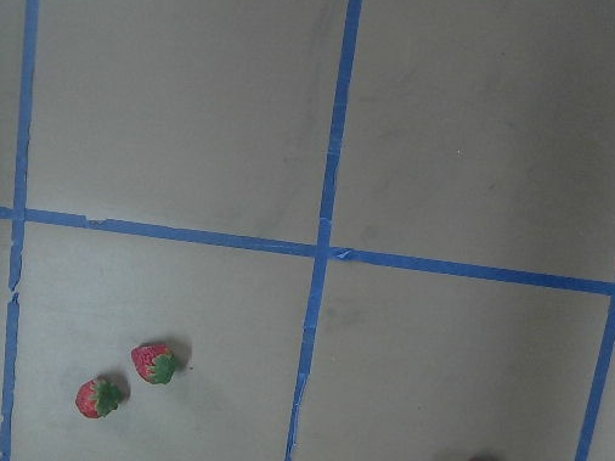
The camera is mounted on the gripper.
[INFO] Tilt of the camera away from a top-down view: 3 degrees
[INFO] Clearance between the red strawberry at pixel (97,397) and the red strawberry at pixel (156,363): 1.1 in
